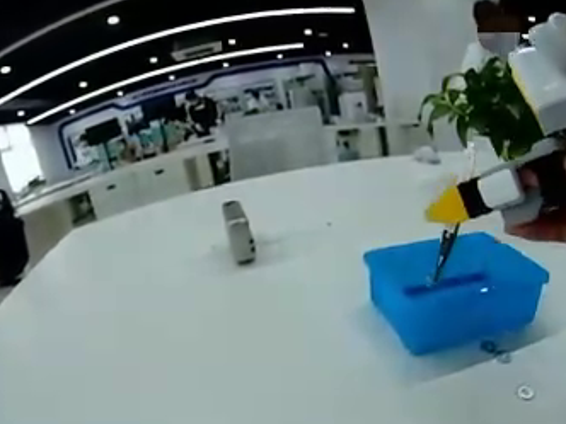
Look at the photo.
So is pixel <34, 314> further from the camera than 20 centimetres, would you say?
yep
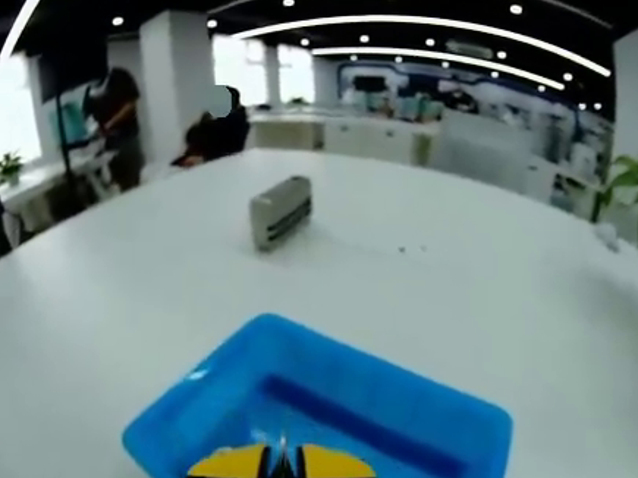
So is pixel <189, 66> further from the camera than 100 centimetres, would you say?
yep
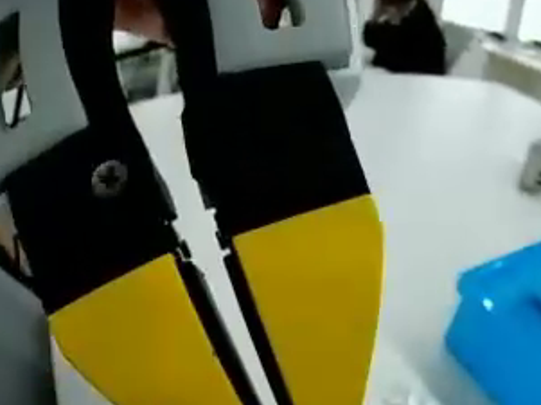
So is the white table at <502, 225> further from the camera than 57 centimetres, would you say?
nope
